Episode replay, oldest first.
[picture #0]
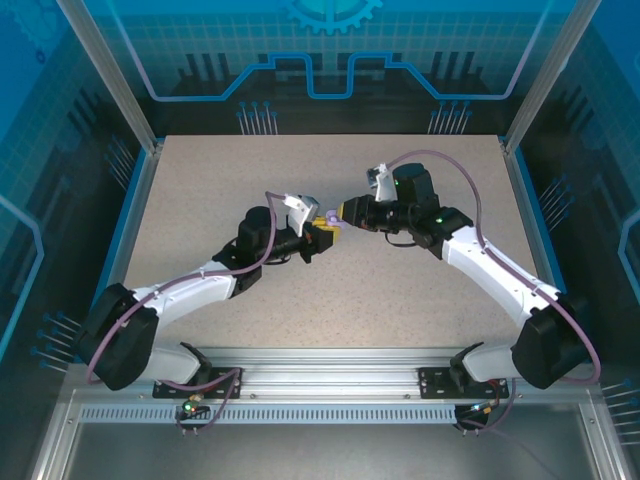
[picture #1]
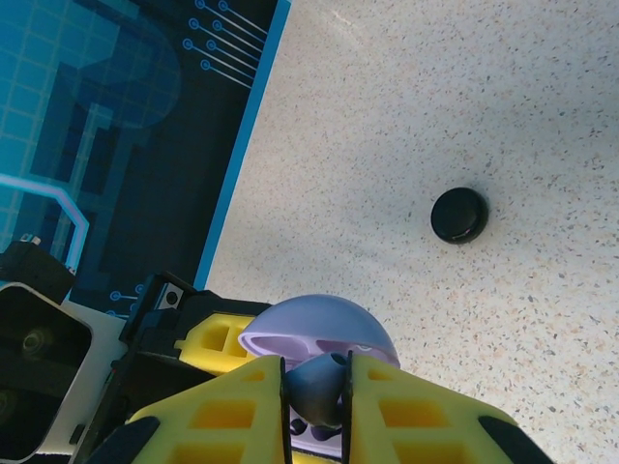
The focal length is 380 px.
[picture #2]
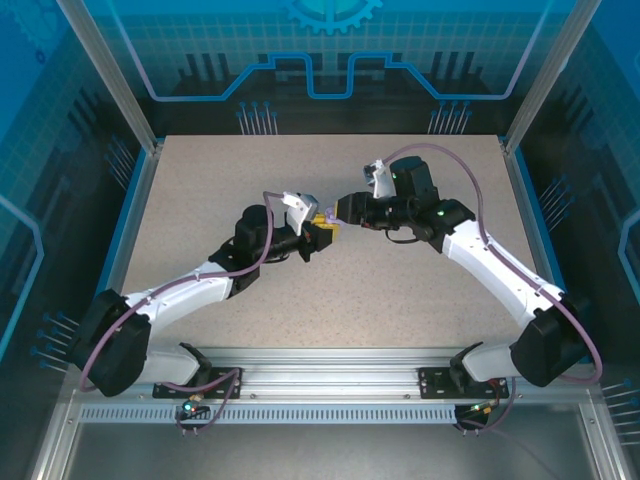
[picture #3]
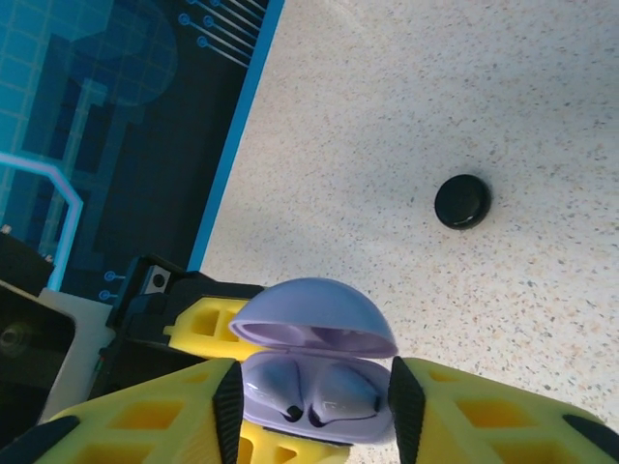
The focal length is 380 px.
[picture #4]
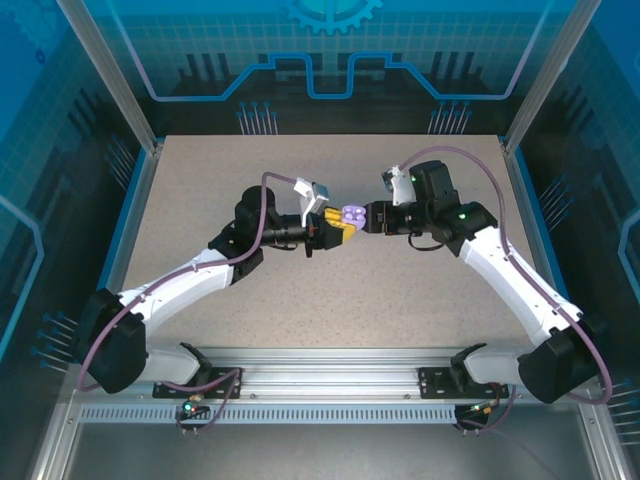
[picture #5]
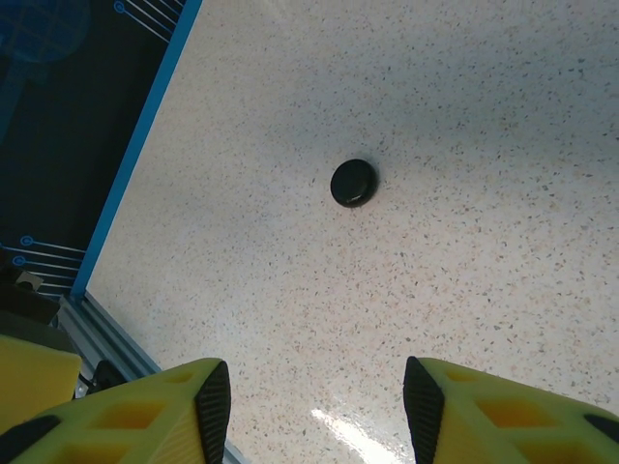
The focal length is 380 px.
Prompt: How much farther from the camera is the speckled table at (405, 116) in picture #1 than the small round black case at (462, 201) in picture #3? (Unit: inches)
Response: 3.4 inches.

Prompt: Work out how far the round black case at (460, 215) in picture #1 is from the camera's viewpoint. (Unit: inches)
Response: 12.4 inches.

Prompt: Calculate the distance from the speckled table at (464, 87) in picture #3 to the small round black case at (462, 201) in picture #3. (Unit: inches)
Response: 4.8 inches.

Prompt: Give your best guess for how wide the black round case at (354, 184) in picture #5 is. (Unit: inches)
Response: 1.9 inches.

